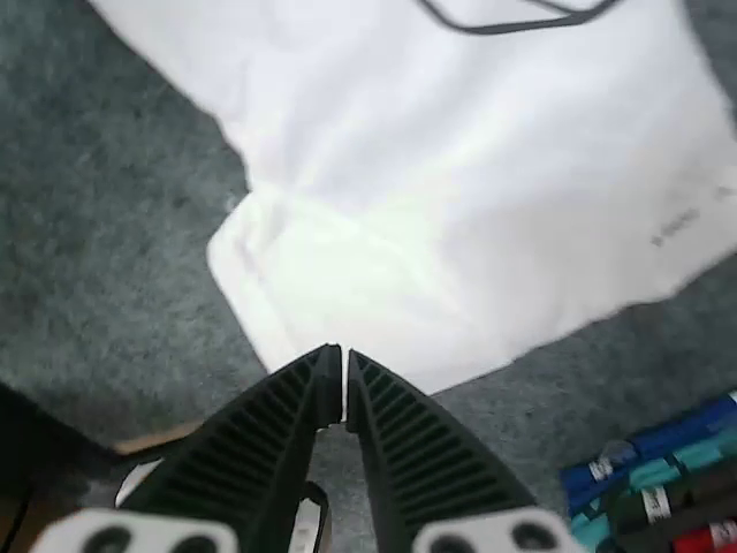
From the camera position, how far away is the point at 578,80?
18.2 cm

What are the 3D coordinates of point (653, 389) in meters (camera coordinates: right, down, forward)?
(0.133, 0.055, 0.253)

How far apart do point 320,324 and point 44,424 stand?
149mm

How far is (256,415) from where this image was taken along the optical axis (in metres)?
0.104

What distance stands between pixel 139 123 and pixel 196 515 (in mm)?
168

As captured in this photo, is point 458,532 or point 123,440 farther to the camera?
point 123,440

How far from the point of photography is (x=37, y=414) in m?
0.251

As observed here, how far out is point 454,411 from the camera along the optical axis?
25.7cm

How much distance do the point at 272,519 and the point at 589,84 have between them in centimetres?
17.1

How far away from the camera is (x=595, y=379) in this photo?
0.822ft

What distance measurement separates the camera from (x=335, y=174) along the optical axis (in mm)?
198

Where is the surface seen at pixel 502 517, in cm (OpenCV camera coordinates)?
(1.8, 3.5, 7.5)

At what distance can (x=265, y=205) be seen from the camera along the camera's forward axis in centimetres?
20.6

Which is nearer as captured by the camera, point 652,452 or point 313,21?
point 313,21

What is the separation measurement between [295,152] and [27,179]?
11.2cm

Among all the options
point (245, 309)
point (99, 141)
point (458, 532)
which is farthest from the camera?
point (245, 309)

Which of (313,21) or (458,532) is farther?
(313,21)

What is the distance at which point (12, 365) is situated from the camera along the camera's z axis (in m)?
0.242

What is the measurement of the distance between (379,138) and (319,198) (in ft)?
0.107

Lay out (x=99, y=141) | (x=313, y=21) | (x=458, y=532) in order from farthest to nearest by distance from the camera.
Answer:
1. (x=99, y=141)
2. (x=313, y=21)
3. (x=458, y=532)

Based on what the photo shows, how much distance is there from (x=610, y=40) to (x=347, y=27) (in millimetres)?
89

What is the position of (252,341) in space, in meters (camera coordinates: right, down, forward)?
(-0.059, 0.030, 0.239)

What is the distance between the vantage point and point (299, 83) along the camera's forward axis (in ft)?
0.607
